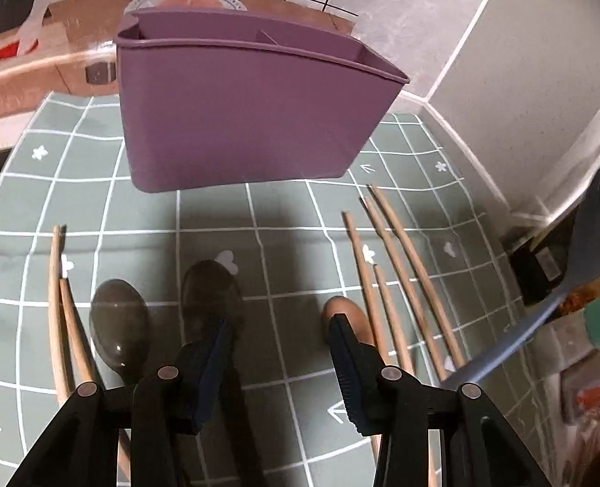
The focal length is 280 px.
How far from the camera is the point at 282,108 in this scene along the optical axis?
15.1 centimetres

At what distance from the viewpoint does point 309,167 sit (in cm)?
21.3

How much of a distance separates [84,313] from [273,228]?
0.128 meters

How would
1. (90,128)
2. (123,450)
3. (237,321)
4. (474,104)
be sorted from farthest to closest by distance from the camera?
(474,104), (90,128), (237,321), (123,450)

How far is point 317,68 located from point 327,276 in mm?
125

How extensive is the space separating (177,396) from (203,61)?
0.445 feet

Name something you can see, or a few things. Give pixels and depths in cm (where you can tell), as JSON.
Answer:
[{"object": "wooden spoon", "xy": [343, 310]}, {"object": "purple two-compartment caddy", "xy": [250, 112], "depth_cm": 14.4}, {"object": "green checked mat", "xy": [277, 230], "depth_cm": 18.3}, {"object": "blue spoon", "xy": [596, 235]}, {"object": "dark spoon", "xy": [212, 289], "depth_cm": 14.5}]

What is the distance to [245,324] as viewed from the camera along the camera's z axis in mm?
142

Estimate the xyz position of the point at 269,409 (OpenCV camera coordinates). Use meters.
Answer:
(-0.014, 0.084, 0.122)

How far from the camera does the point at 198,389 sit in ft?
0.229

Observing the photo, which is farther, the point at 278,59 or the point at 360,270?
the point at 360,270

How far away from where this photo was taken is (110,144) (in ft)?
0.577

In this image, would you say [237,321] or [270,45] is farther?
[237,321]

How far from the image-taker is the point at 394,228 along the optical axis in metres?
0.224

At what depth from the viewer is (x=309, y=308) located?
0.160 metres

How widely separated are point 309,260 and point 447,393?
12.2 cm

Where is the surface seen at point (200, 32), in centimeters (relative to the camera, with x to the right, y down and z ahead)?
(-6.4, -14.4, 14.2)

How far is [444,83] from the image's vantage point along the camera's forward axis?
0.292m
